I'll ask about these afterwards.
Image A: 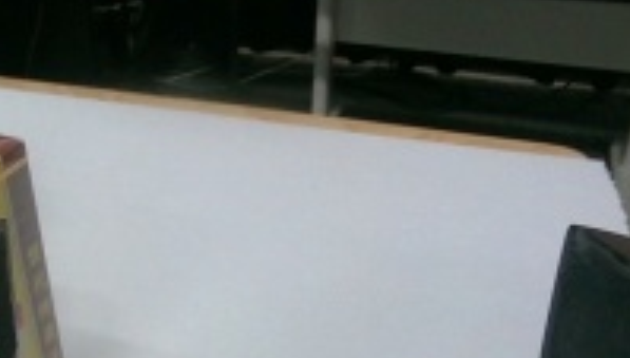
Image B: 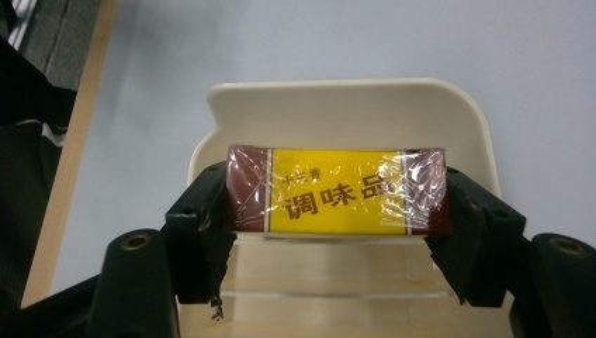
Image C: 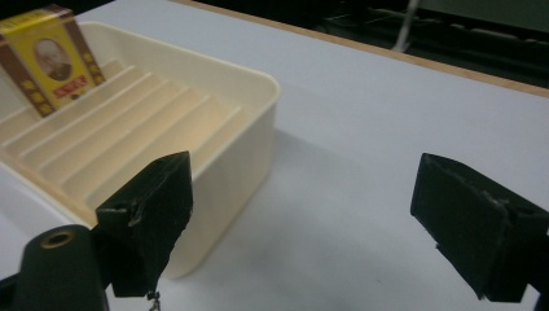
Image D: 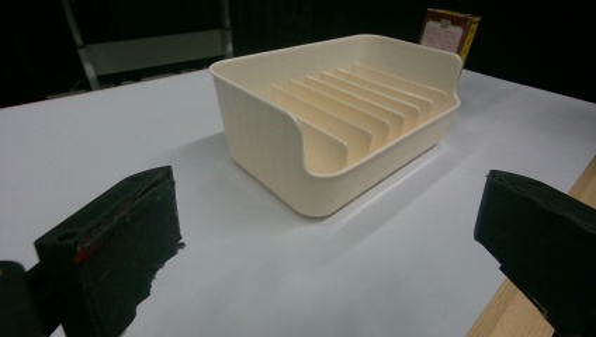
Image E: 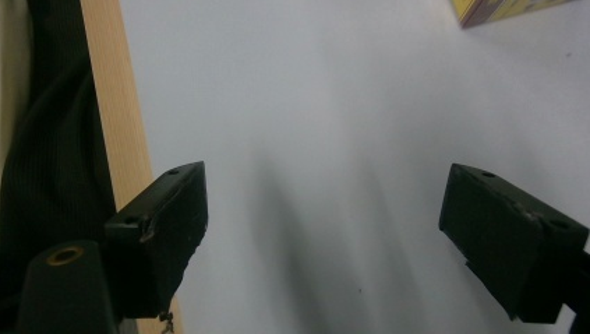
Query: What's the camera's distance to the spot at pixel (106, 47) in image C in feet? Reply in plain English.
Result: About 1 ft from the camera.
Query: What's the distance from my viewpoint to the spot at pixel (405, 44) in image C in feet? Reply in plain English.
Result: The camera is 5 ft from the spot at pixel (405, 44) in image C.
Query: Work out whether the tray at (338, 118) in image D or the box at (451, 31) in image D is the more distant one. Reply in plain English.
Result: The box, by depth.
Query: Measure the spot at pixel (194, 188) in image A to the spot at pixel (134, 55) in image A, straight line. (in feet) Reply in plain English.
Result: Best guess: 6 ft.
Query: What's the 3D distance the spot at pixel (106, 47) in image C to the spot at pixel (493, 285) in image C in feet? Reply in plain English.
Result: Estimated: 1 ft.
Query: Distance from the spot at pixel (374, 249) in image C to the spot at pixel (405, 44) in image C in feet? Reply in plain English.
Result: It's about 6 ft.
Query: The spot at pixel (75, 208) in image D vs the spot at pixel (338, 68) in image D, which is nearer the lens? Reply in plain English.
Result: The spot at pixel (75, 208) in image D, it seems.
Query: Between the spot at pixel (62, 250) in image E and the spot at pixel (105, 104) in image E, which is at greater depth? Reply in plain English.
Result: That's the spot at pixel (105, 104) in image E.
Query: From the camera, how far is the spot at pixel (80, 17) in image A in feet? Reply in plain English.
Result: 6 ft or so.
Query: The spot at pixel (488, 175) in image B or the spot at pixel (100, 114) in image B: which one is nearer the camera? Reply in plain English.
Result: The spot at pixel (488, 175) in image B is closer.
